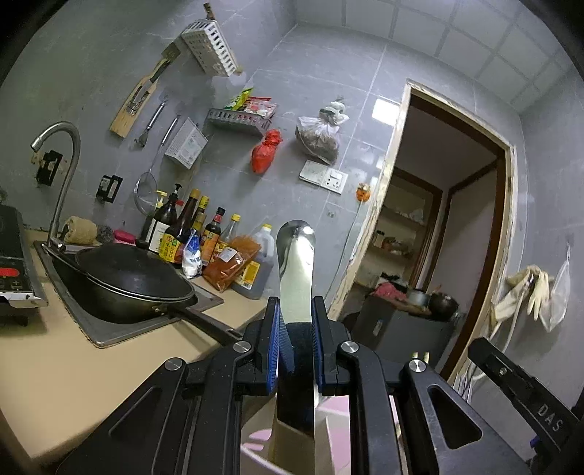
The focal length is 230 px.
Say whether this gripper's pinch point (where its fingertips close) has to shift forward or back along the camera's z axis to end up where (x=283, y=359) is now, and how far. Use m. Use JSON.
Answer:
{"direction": "back", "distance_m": 0.033}

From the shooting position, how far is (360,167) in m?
0.809

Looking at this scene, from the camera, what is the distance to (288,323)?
0.362 feet

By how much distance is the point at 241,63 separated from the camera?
0.773 metres

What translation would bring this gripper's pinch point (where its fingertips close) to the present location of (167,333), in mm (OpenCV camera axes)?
(-208, 109, 179)

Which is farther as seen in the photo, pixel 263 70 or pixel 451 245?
pixel 451 245

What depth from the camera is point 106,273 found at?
0.305 metres

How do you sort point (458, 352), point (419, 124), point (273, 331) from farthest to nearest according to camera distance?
1. point (419, 124)
2. point (458, 352)
3. point (273, 331)

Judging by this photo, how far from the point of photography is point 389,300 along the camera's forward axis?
4.144 feet

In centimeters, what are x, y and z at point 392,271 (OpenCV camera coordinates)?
(97.3, 24.4, 203.7)

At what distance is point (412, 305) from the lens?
1.275 meters

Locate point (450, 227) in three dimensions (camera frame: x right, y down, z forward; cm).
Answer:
(139.2, -17.0, 162.5)

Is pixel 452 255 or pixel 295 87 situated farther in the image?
pixel 452 255

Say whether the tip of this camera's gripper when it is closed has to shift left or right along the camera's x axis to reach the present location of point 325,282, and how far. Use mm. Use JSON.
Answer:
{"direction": "right", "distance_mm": 117}

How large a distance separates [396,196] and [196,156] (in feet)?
6.439

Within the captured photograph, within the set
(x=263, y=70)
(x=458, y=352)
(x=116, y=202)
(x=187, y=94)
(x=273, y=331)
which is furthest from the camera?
(x=263, y=70)

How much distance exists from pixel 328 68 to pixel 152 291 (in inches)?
46.59

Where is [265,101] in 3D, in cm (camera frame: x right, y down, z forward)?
(-12.2, -64.2, 83.6)

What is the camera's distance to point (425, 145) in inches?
63.03

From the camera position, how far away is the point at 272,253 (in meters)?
0.750

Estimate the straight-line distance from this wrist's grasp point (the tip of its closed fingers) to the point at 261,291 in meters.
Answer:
0.657

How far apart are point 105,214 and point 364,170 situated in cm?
93.2

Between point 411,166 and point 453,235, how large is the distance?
2.755ft

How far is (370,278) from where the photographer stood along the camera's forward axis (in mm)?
2036

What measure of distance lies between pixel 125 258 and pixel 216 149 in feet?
2.231

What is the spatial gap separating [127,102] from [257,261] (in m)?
0.663

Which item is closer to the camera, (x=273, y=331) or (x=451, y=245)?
(x=273, y=331)
